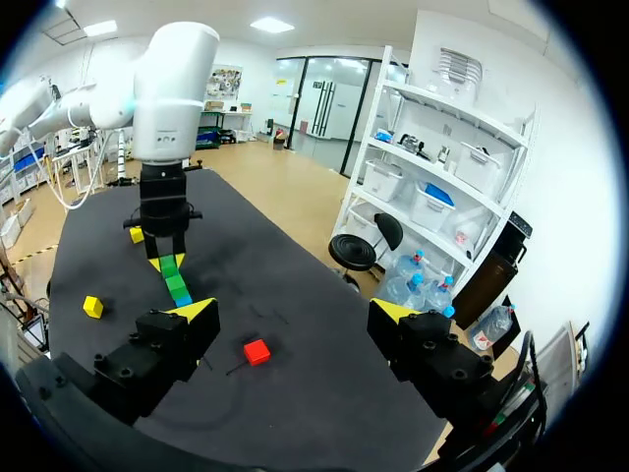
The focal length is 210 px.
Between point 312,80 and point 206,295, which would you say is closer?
point 206,295

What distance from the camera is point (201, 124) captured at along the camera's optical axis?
3.499 m

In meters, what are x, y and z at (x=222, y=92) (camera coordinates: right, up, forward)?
(-1.591, 2.762, 3.331)

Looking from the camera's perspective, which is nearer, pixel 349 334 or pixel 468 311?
pixel 349 334

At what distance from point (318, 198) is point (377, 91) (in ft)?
5.164

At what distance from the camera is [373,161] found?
4.693ft

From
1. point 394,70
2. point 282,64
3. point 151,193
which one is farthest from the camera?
point 282,64

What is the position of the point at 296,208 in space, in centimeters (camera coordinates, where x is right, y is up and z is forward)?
(-5.3, 21.8, 223.6)

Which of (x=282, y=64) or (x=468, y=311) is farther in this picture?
(x=282, y=64)

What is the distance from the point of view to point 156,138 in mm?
183

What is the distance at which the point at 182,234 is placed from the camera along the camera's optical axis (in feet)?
1.006

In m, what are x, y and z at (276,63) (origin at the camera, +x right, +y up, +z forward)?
(-0.548, 3.705, 3.530)

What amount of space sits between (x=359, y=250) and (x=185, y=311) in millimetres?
1237

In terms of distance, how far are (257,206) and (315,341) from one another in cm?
190.0

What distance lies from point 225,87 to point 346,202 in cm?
366.8

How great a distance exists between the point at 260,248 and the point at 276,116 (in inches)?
170.26

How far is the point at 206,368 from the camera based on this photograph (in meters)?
0.245

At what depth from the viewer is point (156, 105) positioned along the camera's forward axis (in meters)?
0.162

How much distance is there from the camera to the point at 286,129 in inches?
155.55

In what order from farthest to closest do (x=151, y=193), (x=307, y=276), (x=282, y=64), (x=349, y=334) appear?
(x=282, y=64) > (x=307, y=276) > (x=349, y=334) > (x=151, y=193)

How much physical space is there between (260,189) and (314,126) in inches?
74.93

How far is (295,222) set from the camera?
6.641 ft

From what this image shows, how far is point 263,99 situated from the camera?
390.9 centimetres
